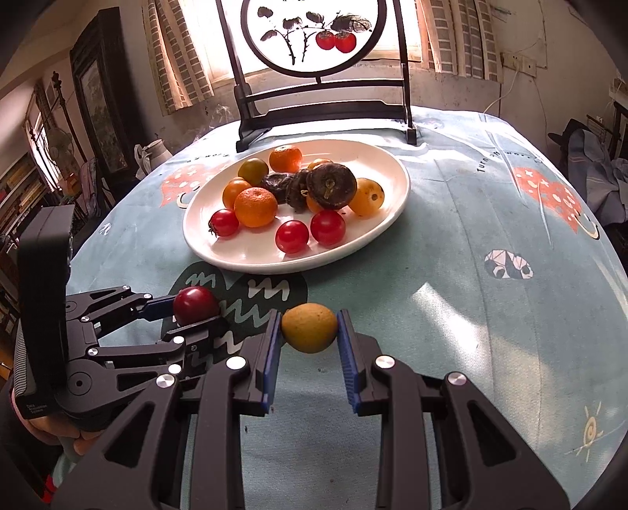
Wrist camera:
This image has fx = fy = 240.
Which is farther away in this picture, point 197,151 or point 499,376?
Answer:
Point 197,151
Work out how far point 197,151 is from point 402,310.
Answer:
0.590m
Compute the depth of point 305,414 in camera coordinates.
Answer:
0.128m
How far is point 253,77 from me, looking through this camera?
Answer:
0.904m
Would you say point 402,310 lies more than 0.3m from where the camera is?
Answer:
No
point 145,98 further from lens than point 497,180
Answer:
Yes
How far off is point 497,180 from point 305,414?
Answer:
0.335m
